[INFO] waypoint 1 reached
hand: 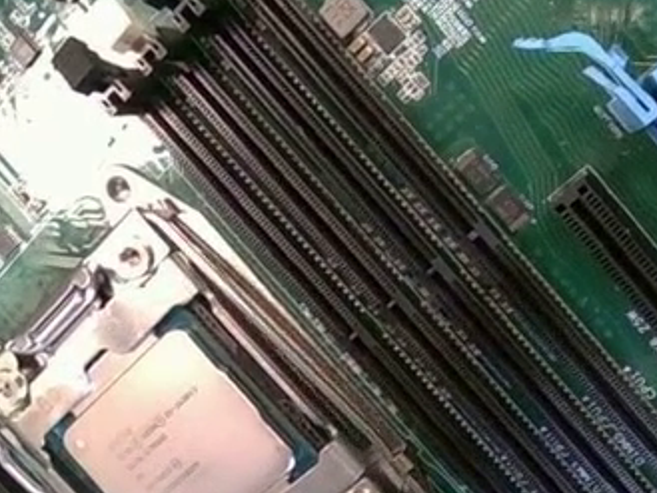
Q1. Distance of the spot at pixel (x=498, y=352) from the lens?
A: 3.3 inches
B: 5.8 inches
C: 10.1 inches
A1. B

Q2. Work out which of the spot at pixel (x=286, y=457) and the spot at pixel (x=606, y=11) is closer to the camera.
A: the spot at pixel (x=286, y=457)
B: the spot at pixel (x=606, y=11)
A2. B

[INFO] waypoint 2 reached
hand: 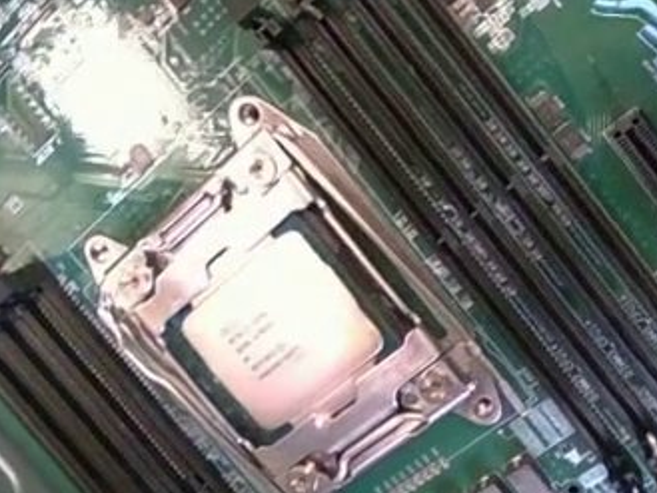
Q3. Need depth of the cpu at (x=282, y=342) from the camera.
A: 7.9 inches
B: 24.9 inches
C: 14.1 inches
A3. A

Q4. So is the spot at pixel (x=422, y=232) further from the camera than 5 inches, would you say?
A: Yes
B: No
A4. A

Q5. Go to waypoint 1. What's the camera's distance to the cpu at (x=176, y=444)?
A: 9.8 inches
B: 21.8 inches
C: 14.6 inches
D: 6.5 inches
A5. D

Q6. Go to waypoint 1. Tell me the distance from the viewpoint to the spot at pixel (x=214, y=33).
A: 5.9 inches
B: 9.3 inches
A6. A

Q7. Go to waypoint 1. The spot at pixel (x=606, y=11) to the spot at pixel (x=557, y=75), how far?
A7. 0.5 inches

